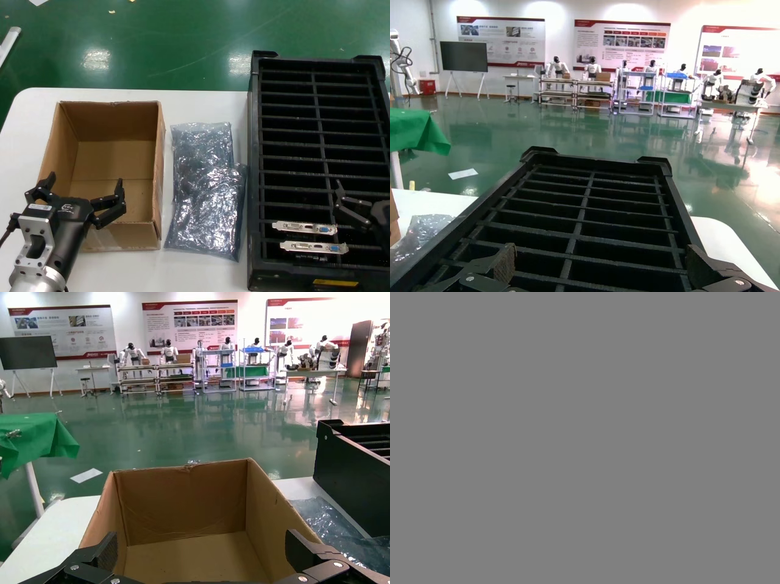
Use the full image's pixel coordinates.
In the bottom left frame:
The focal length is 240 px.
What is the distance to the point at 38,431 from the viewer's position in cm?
144.8

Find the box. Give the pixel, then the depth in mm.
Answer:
(182, 504), 436 mm

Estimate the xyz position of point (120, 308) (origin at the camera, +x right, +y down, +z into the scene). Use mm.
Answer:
(-1916, -3411, 6272)

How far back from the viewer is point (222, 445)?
124.99 inches

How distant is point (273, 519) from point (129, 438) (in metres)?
3.361

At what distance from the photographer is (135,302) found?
6280 millimetres

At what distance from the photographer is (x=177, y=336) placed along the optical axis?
261.78 inches

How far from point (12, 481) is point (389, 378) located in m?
7.311

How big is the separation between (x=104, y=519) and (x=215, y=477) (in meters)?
0.195

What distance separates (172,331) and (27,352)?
11.609ft

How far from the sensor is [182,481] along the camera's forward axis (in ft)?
1.377

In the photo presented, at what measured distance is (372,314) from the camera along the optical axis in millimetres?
6418

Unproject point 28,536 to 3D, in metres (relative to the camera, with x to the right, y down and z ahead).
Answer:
(-0.331, 0.201, 0.475)

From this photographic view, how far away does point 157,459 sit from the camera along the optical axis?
2841mm

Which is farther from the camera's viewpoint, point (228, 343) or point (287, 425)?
point (228, 343)

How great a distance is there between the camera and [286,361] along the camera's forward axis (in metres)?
6.366

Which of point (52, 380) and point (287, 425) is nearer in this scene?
point (287, 425)

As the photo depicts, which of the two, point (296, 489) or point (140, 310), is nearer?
point (296, 489)
